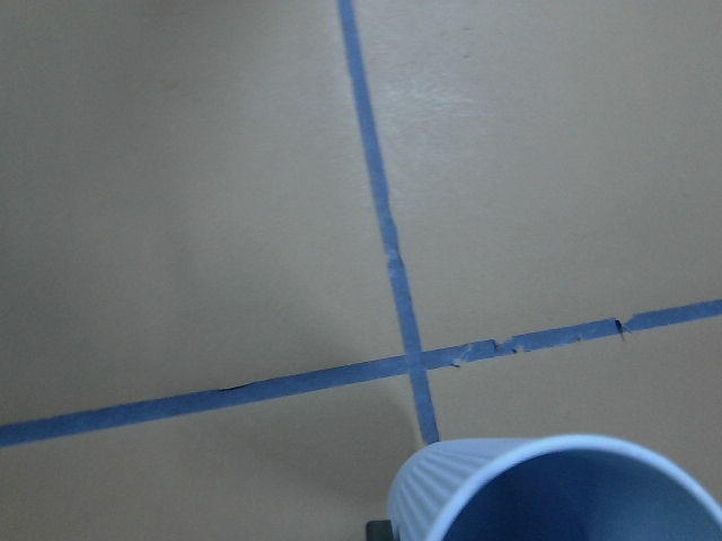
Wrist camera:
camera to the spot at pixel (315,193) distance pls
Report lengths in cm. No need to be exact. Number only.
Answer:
30
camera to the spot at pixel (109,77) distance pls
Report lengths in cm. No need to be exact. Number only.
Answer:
29
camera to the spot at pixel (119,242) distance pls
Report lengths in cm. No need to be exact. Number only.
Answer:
27
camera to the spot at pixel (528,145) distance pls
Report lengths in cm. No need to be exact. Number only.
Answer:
33
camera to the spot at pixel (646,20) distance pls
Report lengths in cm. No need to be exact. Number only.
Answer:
37
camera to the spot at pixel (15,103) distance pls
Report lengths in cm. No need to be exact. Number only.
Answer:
28
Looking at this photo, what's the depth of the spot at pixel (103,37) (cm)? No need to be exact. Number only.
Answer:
30
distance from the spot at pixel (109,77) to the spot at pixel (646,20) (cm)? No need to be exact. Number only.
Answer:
36
